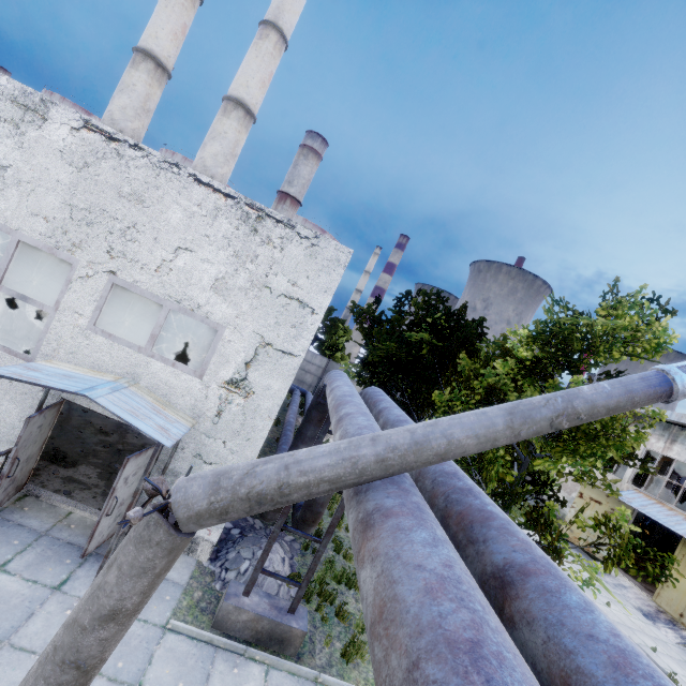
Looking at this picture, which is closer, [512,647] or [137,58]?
[512,647]

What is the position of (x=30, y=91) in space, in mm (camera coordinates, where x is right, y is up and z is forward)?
(-6444, 5184, 7074)

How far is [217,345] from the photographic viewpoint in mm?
7742

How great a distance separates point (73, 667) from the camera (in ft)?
7.24

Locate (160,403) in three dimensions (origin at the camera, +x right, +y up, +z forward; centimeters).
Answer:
(-393, -130, 738)

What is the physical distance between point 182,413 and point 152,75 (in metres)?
29.2

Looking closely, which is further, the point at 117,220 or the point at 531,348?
the point at 531,348

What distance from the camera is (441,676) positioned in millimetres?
1116

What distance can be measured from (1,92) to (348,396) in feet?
30.9

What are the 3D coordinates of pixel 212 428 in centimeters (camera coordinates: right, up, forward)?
(-297, -194, 782)

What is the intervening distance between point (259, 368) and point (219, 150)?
78.9 ft

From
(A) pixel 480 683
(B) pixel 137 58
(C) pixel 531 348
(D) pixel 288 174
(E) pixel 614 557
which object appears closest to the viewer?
(A) pixel 480 683

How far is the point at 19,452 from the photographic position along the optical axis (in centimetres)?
661

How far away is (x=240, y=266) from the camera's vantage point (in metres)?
7.64

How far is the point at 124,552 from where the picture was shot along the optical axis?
2.25 meters

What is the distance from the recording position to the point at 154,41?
2461 centimetres

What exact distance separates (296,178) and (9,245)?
237ft

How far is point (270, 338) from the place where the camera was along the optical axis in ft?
25.6

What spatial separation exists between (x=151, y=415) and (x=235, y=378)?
179 centimetres

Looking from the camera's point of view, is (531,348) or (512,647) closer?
(512,647)

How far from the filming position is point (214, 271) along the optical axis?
25.0ft

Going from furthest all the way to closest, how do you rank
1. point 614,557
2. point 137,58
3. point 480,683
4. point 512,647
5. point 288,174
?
1. point 288,174
2. point 137,58
3. point 614,557
4. point 512,647
5. point 480,683

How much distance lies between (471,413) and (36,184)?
9520mm
